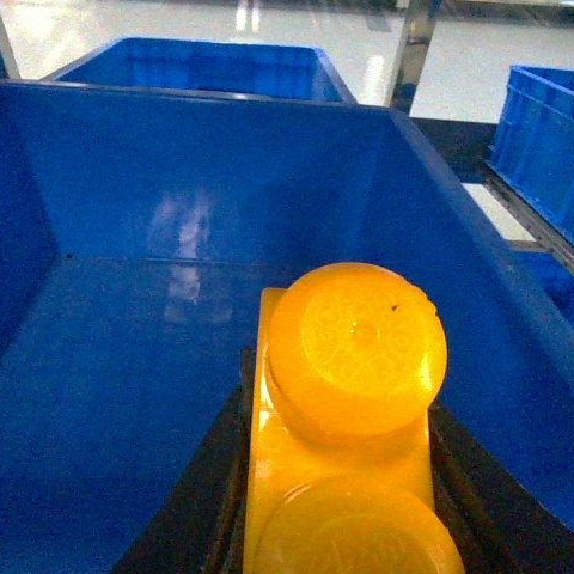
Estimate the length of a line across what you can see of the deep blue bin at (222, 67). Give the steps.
Real size: about 33.5 cm
Edge pixels: (84, 57), (338, 76)
Size in pixels = sqrt((338 - 84)^2 + (76 - 57)^2) = 255 px
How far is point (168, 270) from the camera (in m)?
0.486
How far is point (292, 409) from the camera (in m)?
0.073
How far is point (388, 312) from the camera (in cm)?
7.3
